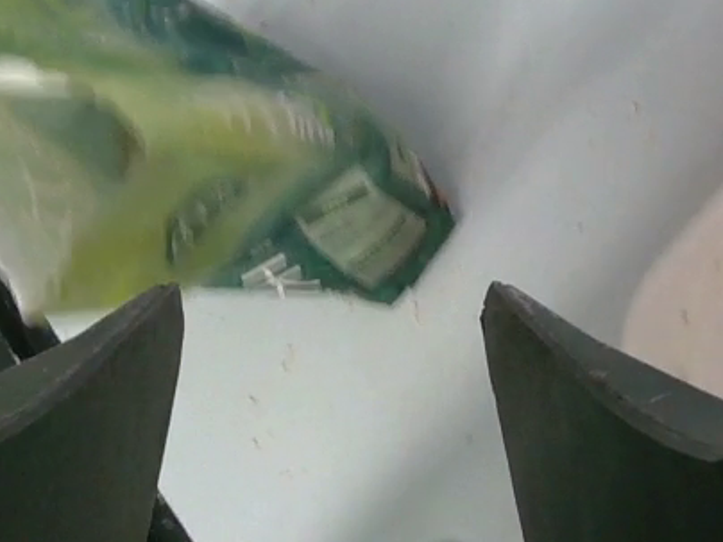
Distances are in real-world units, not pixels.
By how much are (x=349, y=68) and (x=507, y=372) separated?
1.098 ft

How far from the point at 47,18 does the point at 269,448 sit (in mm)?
281

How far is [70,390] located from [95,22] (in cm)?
24.3

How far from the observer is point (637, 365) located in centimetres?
9.9

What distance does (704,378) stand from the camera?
0.228 metres

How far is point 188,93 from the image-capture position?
239mm

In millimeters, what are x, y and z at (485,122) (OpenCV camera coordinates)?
(70, -84, 393)

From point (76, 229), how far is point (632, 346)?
0.191m

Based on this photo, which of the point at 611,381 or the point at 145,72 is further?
the point at 145,72

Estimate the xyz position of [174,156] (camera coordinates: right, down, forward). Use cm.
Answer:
(-6.0, -3.6, 21.9)

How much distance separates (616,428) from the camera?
84 mm

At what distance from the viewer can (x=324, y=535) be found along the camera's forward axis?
42.2cm

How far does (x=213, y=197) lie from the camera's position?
0.238m

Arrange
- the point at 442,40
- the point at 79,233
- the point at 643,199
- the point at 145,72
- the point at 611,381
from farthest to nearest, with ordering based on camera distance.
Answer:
the point at 442,40 > the point at 643,199 > the point at 145,72 > the point at 79,233 > the point at 611,381

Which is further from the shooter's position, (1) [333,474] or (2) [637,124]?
(1) [333,474]

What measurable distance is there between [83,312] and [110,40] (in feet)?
0.385

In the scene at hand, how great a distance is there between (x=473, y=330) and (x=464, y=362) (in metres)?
0.018

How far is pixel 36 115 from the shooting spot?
0.206 meters

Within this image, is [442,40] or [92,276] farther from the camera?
[442,40]

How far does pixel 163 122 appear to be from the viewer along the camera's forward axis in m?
0.216

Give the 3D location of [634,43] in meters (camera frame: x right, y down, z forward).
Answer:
(0.142, -0.118, 0.360)

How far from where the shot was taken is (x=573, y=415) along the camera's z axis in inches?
3.84

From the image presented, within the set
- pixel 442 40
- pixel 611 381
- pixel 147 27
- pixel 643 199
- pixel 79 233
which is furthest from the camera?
pixel 442 40
